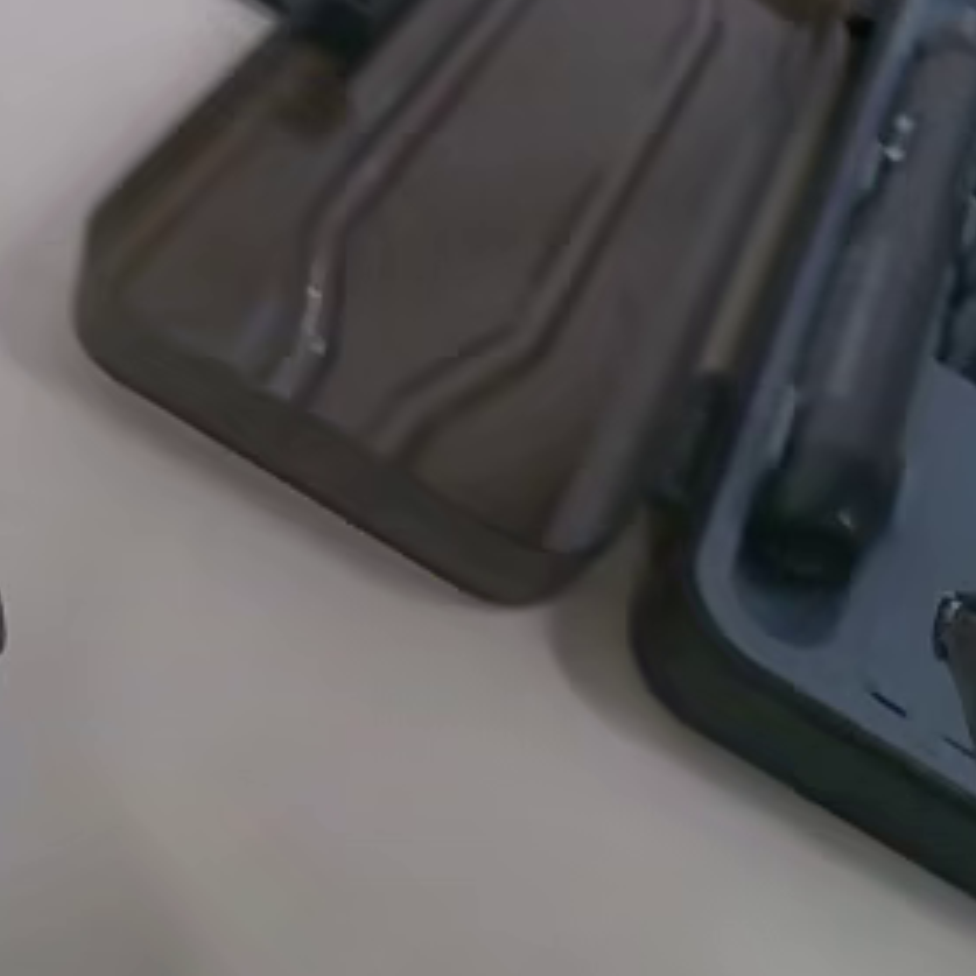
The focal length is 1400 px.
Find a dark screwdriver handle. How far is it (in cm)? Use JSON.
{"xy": [823, 505], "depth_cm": 18.5}
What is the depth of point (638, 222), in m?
0.223
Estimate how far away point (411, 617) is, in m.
0.178
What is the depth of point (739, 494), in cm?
18.9
